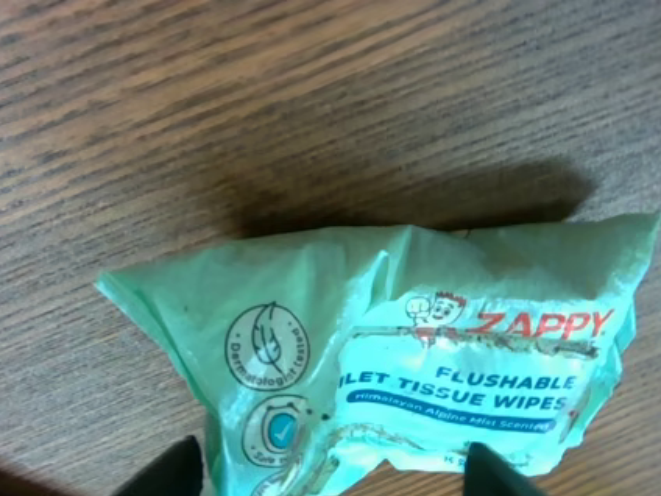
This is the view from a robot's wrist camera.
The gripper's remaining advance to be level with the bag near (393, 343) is 0.014 meters.
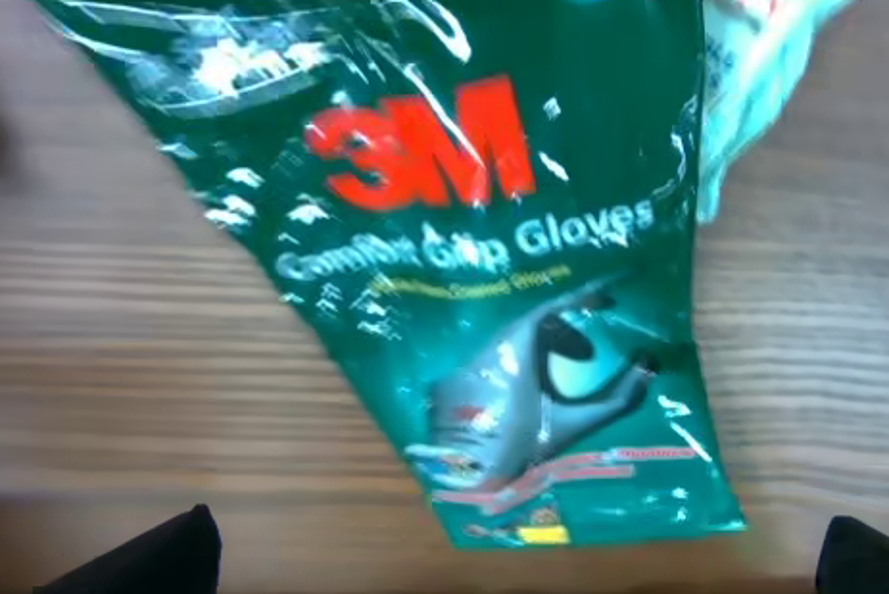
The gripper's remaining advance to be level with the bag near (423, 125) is 0.092 meters.
